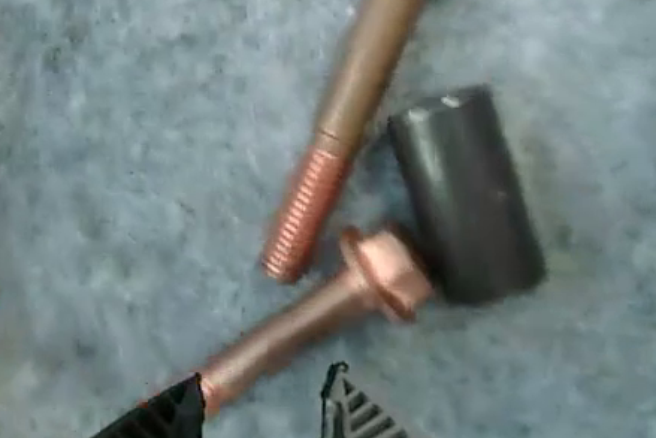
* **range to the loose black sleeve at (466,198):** 111 mm
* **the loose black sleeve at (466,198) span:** 35 mm
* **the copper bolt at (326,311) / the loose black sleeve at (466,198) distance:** 33 mm
